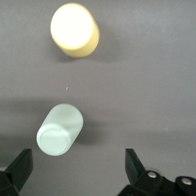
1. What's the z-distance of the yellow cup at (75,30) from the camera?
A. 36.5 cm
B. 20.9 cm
B
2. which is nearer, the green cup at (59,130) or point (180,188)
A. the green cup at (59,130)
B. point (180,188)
B
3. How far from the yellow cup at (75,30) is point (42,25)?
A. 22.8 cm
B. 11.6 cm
B
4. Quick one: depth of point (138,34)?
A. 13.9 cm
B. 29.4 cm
B
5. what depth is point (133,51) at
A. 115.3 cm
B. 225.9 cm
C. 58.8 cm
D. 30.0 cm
D
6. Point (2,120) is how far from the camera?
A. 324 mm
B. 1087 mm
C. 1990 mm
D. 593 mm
A
